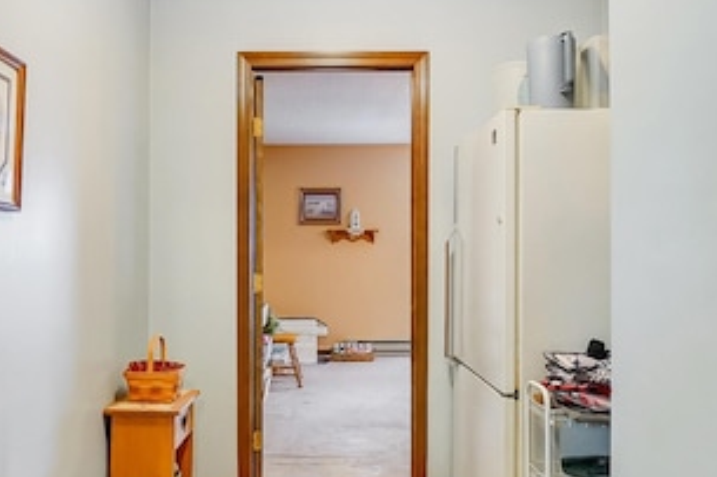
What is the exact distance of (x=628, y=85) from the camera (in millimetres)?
1121

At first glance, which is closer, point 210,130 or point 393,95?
point 210,130

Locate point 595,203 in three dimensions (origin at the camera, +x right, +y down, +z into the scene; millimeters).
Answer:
(790, -116, 2221)

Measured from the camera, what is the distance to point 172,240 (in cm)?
313

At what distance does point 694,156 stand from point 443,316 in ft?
7.53

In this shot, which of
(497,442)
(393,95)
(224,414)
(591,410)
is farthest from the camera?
(393,95)

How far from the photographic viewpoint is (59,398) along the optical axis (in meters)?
2.01

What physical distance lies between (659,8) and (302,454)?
3491 millimetres

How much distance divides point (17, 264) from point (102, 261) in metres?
0.73

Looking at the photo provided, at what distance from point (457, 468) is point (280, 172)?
538 cm

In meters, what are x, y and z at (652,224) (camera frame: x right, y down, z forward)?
(0.45, -0.02, 1.03)

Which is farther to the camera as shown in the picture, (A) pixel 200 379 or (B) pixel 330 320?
(B) pixel 330 320

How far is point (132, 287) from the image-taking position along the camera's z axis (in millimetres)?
2870

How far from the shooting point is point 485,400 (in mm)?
2503

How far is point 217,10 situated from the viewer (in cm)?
317

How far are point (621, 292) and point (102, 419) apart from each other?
200cm

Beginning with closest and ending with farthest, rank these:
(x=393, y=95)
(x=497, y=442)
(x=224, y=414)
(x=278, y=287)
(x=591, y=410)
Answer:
(x=591, y=410)
(x=497, y=442)
(x=224, y=414)
(x=393, y=95)
(x=278, y=287)

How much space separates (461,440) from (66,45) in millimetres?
2275

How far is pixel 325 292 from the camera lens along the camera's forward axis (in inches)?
310

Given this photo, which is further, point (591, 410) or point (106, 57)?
point (106, 57)

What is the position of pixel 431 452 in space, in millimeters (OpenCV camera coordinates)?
(346, 1044, 3145)

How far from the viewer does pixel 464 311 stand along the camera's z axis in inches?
111

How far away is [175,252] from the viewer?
3.13 meters
